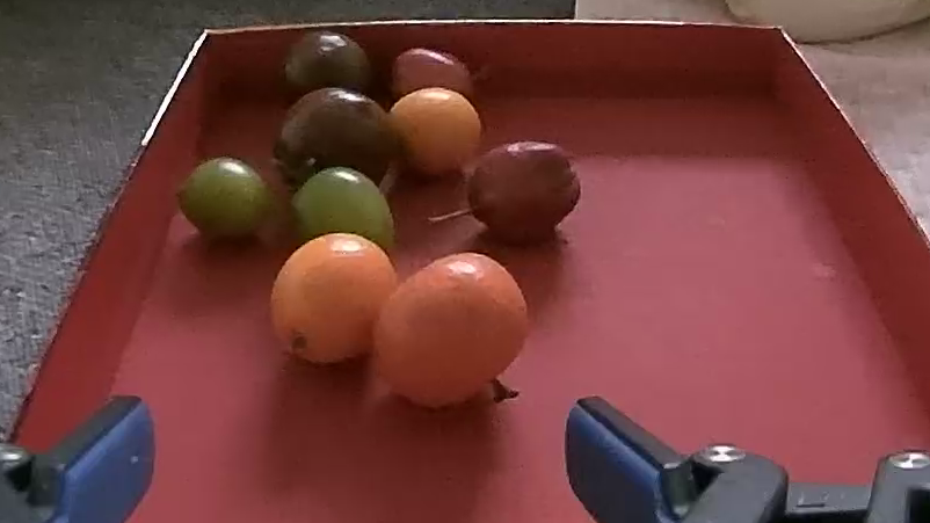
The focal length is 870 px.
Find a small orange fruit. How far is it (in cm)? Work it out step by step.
Location: (331, 288)
Endpoints: (303, 359), (356, 235)
Size in the image = sqrt((356 - 303)^2 + (359 - 235)^2) = 135 px
Actual size ≈ 3.5 cm
Distance from the camera = focal length * actual size / size in the image = 870 * 3.5 / 135 = 22.6 cm
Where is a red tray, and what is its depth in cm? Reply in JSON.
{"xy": [742, 282], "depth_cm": 24.8}
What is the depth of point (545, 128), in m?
0.318
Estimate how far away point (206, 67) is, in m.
0.335
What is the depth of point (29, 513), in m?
0.082
